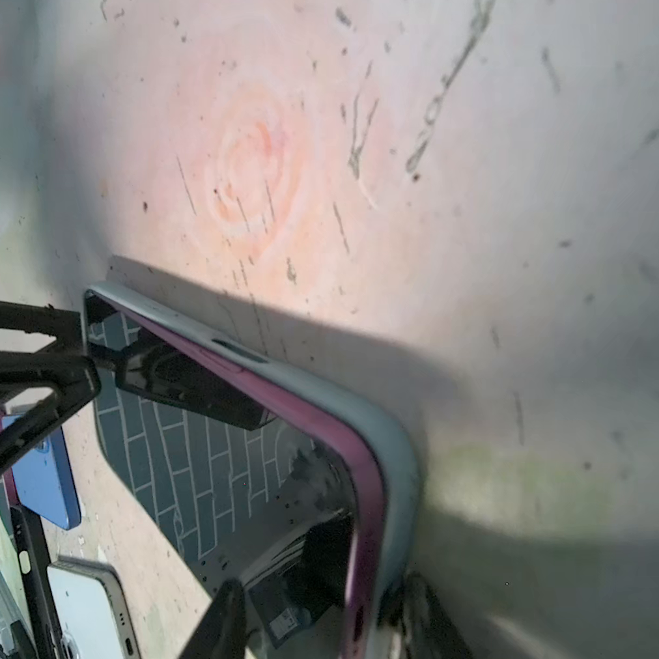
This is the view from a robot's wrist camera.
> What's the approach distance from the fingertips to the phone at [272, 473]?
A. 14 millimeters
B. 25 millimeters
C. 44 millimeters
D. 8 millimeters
B.
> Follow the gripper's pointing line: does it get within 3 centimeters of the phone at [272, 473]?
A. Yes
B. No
A.
